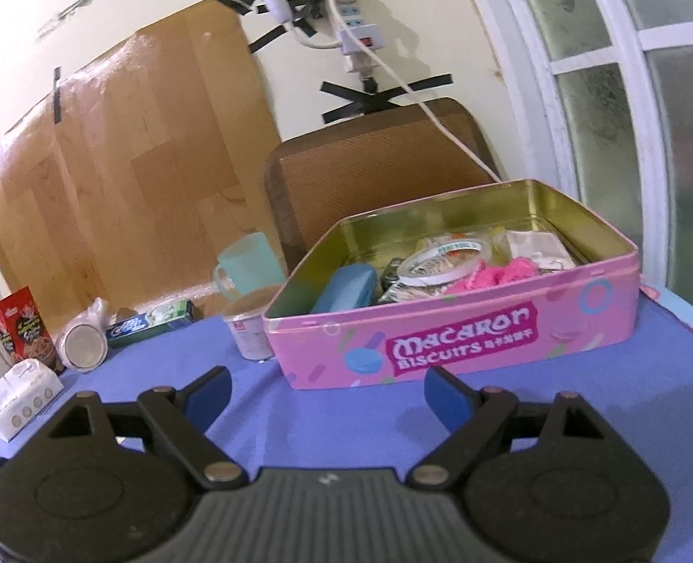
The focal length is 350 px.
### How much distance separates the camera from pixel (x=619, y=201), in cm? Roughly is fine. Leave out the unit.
39

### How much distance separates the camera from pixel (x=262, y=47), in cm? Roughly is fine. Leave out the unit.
47

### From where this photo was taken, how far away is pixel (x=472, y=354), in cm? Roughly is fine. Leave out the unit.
23

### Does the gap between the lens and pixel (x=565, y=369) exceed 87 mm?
yes

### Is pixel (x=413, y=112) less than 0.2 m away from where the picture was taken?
no

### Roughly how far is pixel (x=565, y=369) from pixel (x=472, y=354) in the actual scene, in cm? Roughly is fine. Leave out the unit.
7

